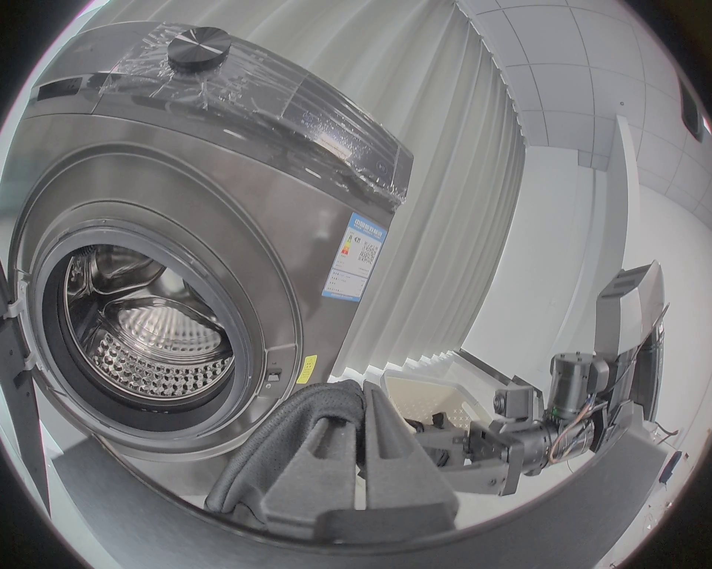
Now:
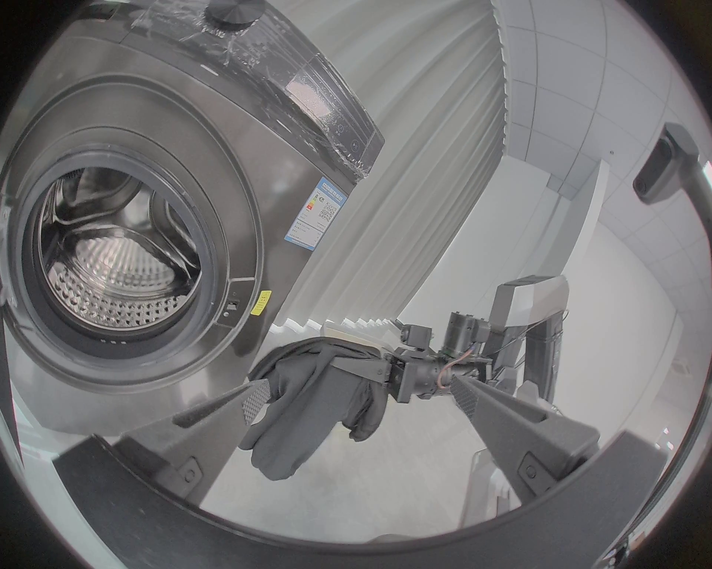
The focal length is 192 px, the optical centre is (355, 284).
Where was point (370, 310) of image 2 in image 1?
[432, 344]
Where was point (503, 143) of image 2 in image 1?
[522, 135]
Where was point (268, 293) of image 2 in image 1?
[313, 359]
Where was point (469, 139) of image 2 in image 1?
[490, 141]
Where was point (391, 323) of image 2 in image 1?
[456, 354]
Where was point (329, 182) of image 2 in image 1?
[363, 217]
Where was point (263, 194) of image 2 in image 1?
[286, 247]
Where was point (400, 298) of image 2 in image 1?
[461, 325]
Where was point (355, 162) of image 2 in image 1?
[386, 186]
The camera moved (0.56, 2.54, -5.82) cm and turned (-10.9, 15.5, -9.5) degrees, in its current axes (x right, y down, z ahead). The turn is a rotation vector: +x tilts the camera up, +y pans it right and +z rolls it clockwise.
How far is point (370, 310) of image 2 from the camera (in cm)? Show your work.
Same point in image 1: (432, 344)
Lens distortion: small
Without the rotation = (432, 344) rotated by (10.9, -15.5, 9.5) degrees = (368, 310)
Parallax in x = 368 - 370 = -2 px, too small to triangulate
Depth by eye ≈ 180.1 cm
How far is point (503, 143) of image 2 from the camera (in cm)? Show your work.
Same point in image 1: (522, 135)
Lens distortion: too large to triangulate
Depth by eye ≈ 178.0 cm
